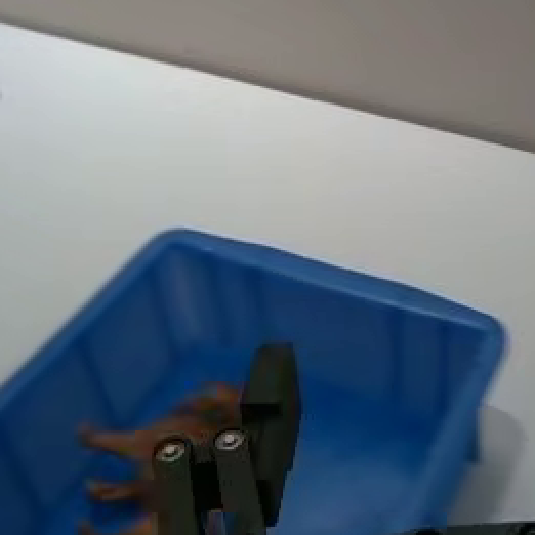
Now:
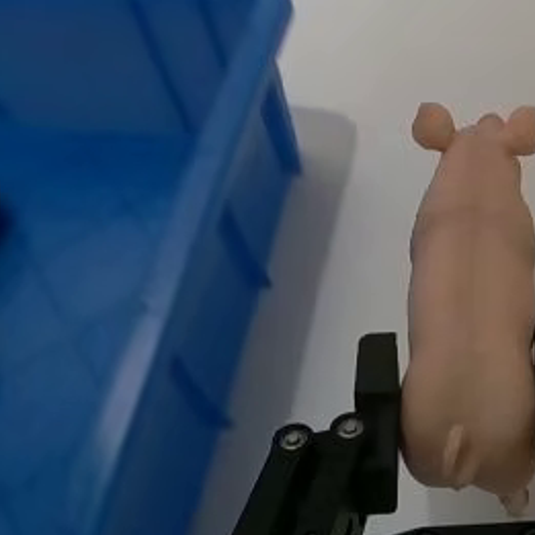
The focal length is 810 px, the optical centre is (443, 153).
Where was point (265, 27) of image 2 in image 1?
[489, 359]
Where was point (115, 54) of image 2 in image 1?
[368, 341]
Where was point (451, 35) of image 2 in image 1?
out of view
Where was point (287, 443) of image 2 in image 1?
out of view
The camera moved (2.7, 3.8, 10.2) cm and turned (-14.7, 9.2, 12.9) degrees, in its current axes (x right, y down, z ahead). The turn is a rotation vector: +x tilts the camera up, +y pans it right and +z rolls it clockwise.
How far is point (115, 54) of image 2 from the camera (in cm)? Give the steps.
Match in image 1: (368, 341)
Lens distortion: small
Without the rotation = (368, 341) rotated by (14.7, -9.2, -12.9) degrees = (259, 160)
Disparity in x = 259 - 115 = 144 px
Pixels from centre = 259 - 443 = -184 px
Depth = (focal length * move right - pixels from centre * move ahead) / disparity = (810 * 2.7 - (-184) * 10.2) / 144 = (2187 - (-1876.8)) / 144 = 4063.8 / 144 = 28.2 cm
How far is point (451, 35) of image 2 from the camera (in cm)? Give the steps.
Match in image 1: out of view, so can't triangulate
Depth by eye ≈ 34.3 cm
